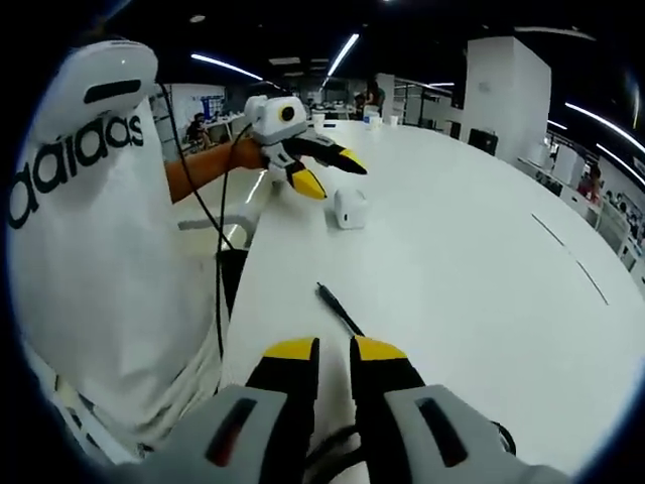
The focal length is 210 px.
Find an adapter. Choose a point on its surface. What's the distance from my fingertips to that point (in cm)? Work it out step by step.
Where the fingertips would meet: pixel (351, 333), depth ≈ 12.8 cm
Adapter: pixel (349, 207), depth ≈ 24.2 cm
Forward = object depth − fingertip depth = 24.2 − 12.8 = 11.4 cm
Right of the fingertips ≈ 0.6 cm
Down from the fingertips ≈ -10.1 cm
Total distance = √(forward² + right² + down²) = √(11.4² + 0.6² + (-10.1)²) = 15.2 cm
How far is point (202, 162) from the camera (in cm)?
31.7
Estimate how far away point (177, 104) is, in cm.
324.5
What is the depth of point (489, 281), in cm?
18.7
